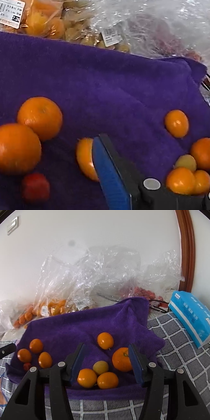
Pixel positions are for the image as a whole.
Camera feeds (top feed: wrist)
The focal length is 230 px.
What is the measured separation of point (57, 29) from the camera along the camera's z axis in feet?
0.99

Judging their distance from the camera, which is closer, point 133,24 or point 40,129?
point 40,129

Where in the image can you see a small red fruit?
(35, 187)

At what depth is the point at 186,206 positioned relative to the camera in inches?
3.14

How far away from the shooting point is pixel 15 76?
224mm

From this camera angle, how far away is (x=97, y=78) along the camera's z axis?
29.4cm

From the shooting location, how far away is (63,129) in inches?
8.95

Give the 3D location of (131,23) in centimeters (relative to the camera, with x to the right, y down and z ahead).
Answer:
(4.2, -11.5, 32.5)

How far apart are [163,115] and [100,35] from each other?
141 millimetres

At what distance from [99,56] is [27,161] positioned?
17.3 cm

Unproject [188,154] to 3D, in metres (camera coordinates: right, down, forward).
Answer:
(0.113, 0.065, 0.293)

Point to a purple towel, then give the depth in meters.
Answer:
(96, 81), 0.292 meters

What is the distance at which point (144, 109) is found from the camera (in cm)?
29.9

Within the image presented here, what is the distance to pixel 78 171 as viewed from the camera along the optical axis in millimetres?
208

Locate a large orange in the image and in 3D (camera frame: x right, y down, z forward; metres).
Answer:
[14, 148], at (-0.060, 0.031, 0.150)

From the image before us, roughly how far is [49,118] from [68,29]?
166 mm

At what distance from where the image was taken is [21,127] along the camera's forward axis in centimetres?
16.2

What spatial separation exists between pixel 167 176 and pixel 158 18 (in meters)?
0.22

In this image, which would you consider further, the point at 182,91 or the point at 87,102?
the point at 182,91

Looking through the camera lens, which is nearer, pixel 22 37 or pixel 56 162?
pixel 56 162
